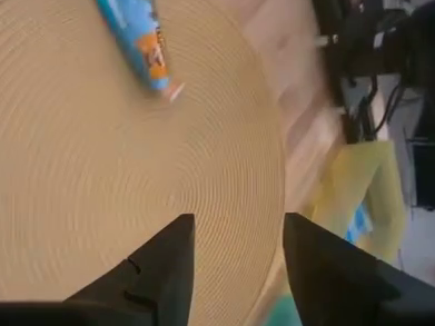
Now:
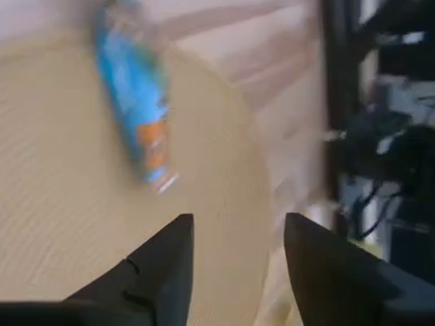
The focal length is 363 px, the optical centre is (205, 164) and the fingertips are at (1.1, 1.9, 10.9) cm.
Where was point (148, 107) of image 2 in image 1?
[142, 21]
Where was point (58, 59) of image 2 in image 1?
out of view
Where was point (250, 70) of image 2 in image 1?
out of view
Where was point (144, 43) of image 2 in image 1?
out of view
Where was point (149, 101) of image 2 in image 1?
[142, 15]
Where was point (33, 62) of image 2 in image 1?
out of view
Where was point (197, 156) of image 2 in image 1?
[197, 67]
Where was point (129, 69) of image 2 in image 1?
out of view
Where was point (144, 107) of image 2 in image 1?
[138, 21]
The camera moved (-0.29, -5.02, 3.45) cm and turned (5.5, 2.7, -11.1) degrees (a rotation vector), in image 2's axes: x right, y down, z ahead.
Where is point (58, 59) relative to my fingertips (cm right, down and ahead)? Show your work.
Same point in image 1: out of view, so can't triangulate
Depth by eye ~ 20.5 cm
Right of the camera = (x - centre x) * depth / focal length = (58 - 205) * 20.5 / 363 = -8.3 cm
Down from the camera = (y - centre y) * depth / focal length = (59 - 164) * 20.5 / 363 = -5.9 cm
Offset = (right, down, depth) - fingertips = (-8.3, -5.9, 20.5) - (1.1, 1.9, 10.9) = (-9.4, -7.8, 9.6) cm
Is that point where the fingertips would close? no
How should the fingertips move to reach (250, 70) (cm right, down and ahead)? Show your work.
Same point in image 1: out of view, so can't triangulate
Depth by eye ~ 34.4 cm
Right of the camera = (x - centre x) * depth / focal length = (250 - 205) * 34.4 / 363 = 4.3 cm
Down from the camera = (y - centre y) * depth / focal length = (70 - 164) * 34.4 / 363 = -8.9 cm
Offset = (right, down, depth) - fingertips = (4.3, -8.9, 34.4) - (1.1, 1.9, 10.9) = (3.2, -10.8, 23.5) cm
Is that point where the fingertips would close? no
